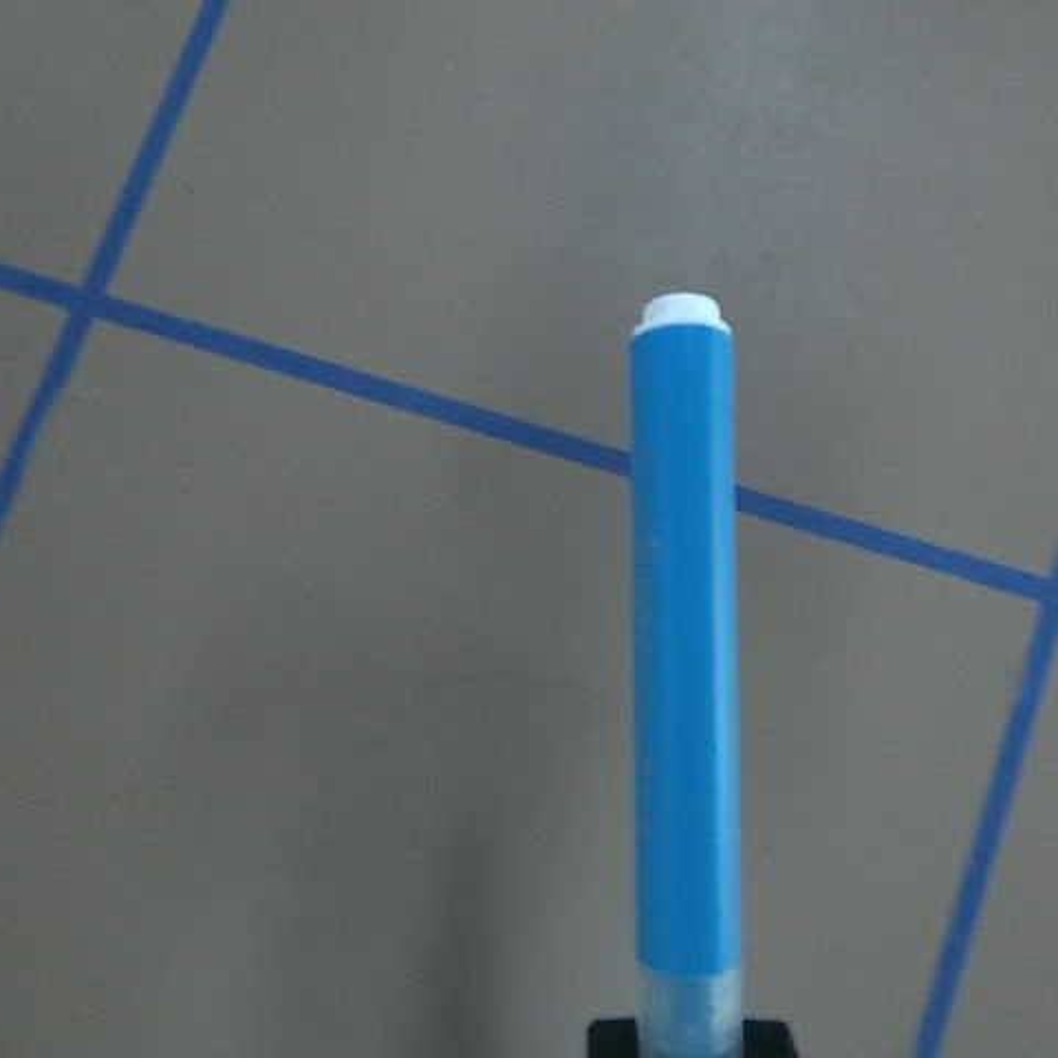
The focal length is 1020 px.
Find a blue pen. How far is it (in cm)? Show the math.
Position in the image: (684, 479)
Endpoints: (636, 676), (738, 675)
Size in pixels = √((738 - 636)² + (676 - 675)²) = 102 px
Actual size ≈ 1.5 cm
Distance = focal length × actual size / size in pixels = 1020 × 1.5 / 102 = 15.0 cm
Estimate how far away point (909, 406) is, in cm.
41.0
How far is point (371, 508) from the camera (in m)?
0.40
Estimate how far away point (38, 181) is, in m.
0.41
